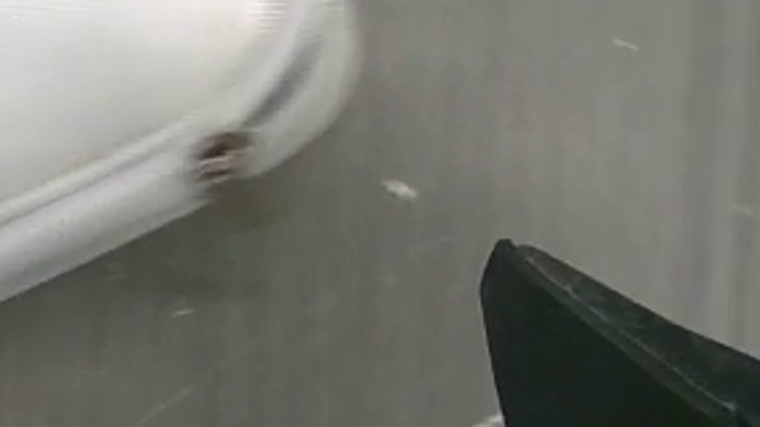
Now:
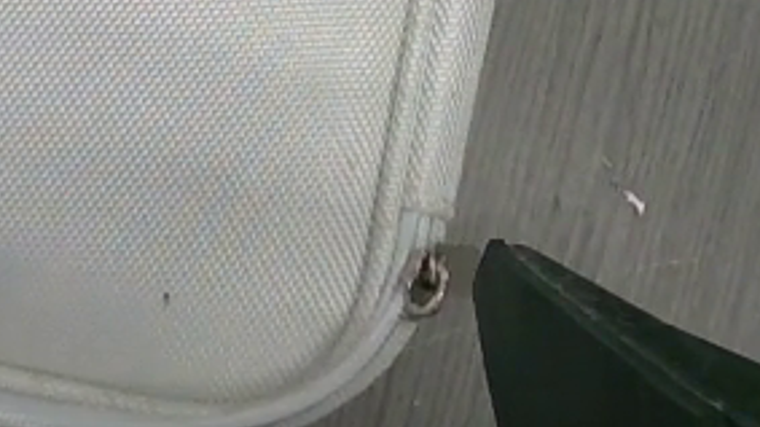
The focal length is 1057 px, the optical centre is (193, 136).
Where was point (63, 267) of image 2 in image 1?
out of view
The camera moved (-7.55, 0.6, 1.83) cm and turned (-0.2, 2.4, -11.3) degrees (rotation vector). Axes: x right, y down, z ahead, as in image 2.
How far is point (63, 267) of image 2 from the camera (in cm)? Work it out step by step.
In image 1: out of view, so can't triangulate
Estimated depth ≈ 20.5 cm
